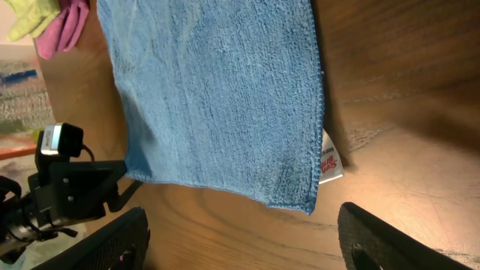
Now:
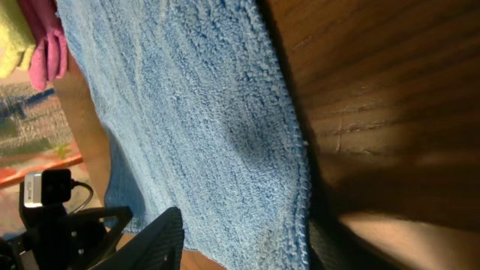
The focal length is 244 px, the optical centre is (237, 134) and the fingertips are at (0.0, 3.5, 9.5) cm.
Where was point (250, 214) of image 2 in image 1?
[271, 133]
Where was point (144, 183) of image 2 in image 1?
[156, 137]
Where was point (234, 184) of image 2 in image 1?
[262, 112]
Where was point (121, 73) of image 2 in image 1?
[160, 35]
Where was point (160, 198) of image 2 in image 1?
[174, 146]
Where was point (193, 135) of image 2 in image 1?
[231, 79]
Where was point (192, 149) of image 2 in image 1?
[228, 90]
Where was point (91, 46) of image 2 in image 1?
[126, 11]
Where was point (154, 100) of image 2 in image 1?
[198, 54]
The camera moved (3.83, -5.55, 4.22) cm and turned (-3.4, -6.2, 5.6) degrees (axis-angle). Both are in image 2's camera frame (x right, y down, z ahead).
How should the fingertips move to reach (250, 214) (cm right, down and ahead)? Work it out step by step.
Same point in image 1: (271, 133)
Lens distortion: small
With the camera's turn undone = (271, 133) rotated by (3.4, 6.2, -5.6) degrees = (298, 114)
Shift in y = 114 − 214 = -100 px
Pixels from centre = 114 − 134 = -20 px
Depth = (focal length × move down − pixels from centre × move ahead) / shift = (244 × (-5.55) − (-20) × 4.22) / (-100) = (-1354.2 − (-84.4)) / (-100) = -1269.8 / (-100) = 12.7 cm
Right of the camera = (x − centre x) × depth / focal length = (250 − 237) × 12.7 / 244 = 0.7 cm
Down from the camera = (y − centre y) × depth / focal length = (214 − 134) × 12.7 / 244 = 4.2 cm
From the fingertips = (right, down, depth) − fingertips = (0.7, 4.2, 12.7) − (0.0, 3.5, 9.5) = (0.7, 0.7, 3.2) cm
If I closed now, would that point be between the fingertips? no
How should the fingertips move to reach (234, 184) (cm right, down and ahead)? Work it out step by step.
Same point in image 1: (262, 112)
Lens distortion: small
With the camera's turn undone = (262, 112) rotated by (3.4, 6.2, -5.6) degrees = (286, 93)
Shift in y = 93 − 184 = -91 px
Pixels from centre = 93 − 134 = -41 px
Depth = (focal length × move down − pixels from centre × move ahead) / shift = (244 × (-5.55) − (-41) × 4.22) / (-91) = (-1354.2 − (-173.02)) / (-91) = -1181.18 / (-91) = 13.0 cm
Right of the camera = (x − centre x) × depth / focal length = (234 − 237) × 13.0 / 244 = -0.2 cm
Down from the camera = (y − centre y) × depth / focal length = (184 − 134) × 13.0 / 244 = 2.7 cm
From the fingertips = (right, down, depth) − fingertips = (-0.2, 2.7, 13.0) − (0.0, 3.5, 9.5) = (-0.2, -0.8, 3.5) cm
If I closed now, would that point be between the fingertips? no
